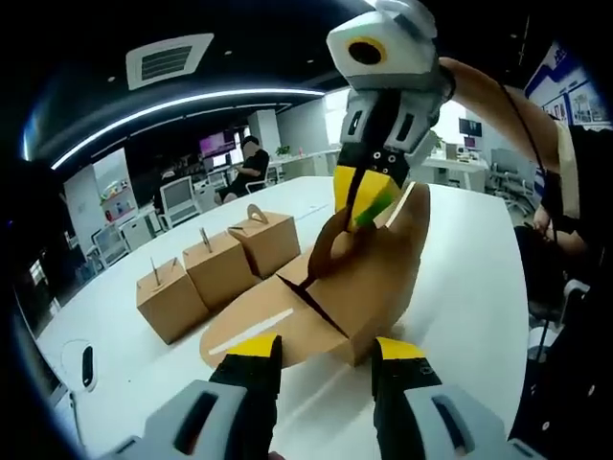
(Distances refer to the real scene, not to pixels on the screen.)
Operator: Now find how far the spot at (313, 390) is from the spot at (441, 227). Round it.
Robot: Taking depth into account, the spot at (441, 227) and the spot at (313, 390) are 17 in apart.
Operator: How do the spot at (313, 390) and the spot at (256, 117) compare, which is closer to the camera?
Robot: Between the spot at (313, 390) and the spot at (256, 117), the lens is nearest to the spot at (313, 390).
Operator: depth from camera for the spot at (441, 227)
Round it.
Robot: From the look of it, the spot at (441, 227) is 16 in from the camera.
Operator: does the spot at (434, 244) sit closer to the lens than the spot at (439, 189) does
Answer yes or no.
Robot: Yes
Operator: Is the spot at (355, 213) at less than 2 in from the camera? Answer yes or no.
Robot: No
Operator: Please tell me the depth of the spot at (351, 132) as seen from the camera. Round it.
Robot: The estimated depth of the spot at (351, 132) from the camera is 6 in.
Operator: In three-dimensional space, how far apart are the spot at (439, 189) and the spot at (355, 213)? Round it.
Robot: Going straight from the spot at (439, 189) to the spot at (355, 213) covers 29 in.
